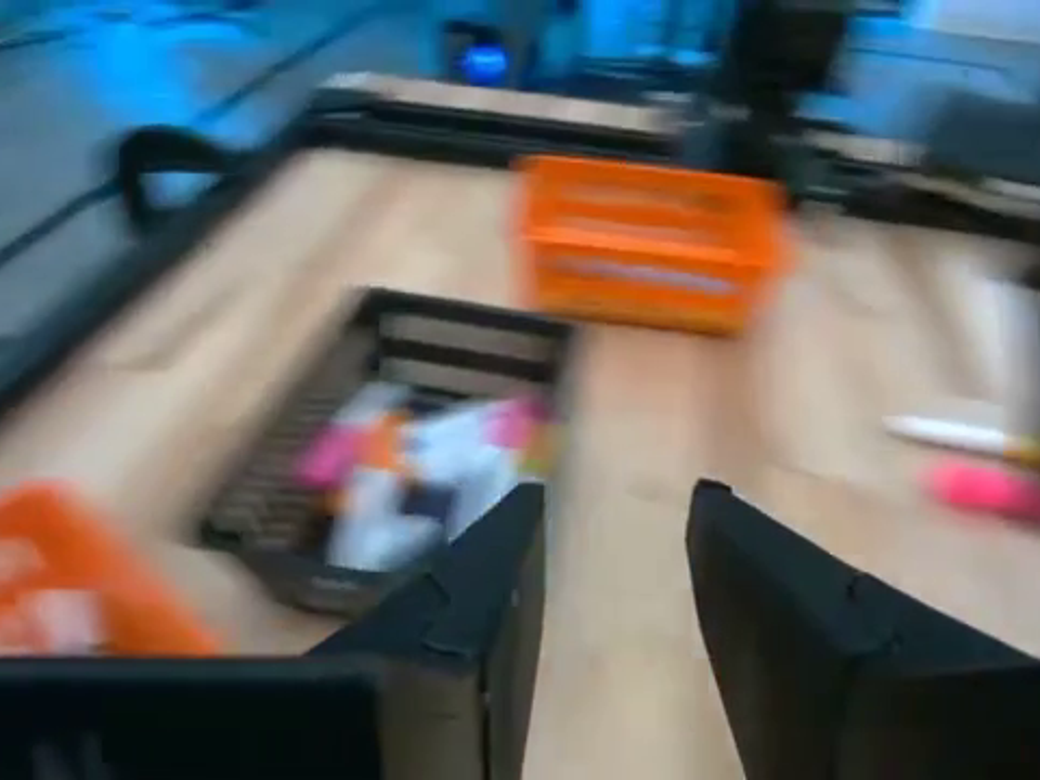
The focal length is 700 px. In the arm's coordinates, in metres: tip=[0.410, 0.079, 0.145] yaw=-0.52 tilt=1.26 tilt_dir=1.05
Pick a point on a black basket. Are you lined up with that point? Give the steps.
Black basket: pixel (462, 349)
Where the gripper would land if it went straight down: below the image
Offset right in the image ~ -0.055 m
Offset up in the image ~ 0.205 m
Image right, in the arm's axes = (cos(yaw), sin(yaw)) = (cos(-0.52), sin(-0.52)) = (0.868, -0.497)
Image up, in the arm's axes = (-sin(yaw), cos(yaw)) = (0.497, 0.868)
Move = offset right * image right + offset up * image up = -0.055 * (0.868, -0.497) + 0.205 * (0.497, 0.868) = (0.054, 0.205) m
Target = tip + move = (0.410, 0.079) + (0.054, 0.205) = (0.464, 0.284) m
Length of the move = sqrt(0.054**2 + 0.205**2) = 0.212 m
Lined up (within 0.02 m)? 0.212 >= 0.02, so no
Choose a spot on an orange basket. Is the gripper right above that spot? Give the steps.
Orange basket: pixel (705, 258)
Where the gripper would land if it went straight down: below the image
Offset right in the image ~ 0.069 m
Offset up in the image ~ 0.268 m
Image right, in the arm's axes = (cos(yaw), sin(yaw)) = (cos(-0.52), sin(-0.52)) = (0.868, -0.497)
Image up, in the arm's axes = (-sin(yaw), cos(yaw)) = (0.497, 0.868)
Move = offset right * image right + offset up * image up = 0.069 * (0.868, -0.497) + 0.268 * (0.497, 0.868) = (0.193, 0.198) m
Target = tip + move = (0.410, 0.079) + (0.193, 0.198) = (0.603, 0.277) m
Length of the move = sqrt(0.193**2 + 0.198**2) = 0.277 m
Lined up (within 0.02 m)? 0.277 >= 0.02, so no
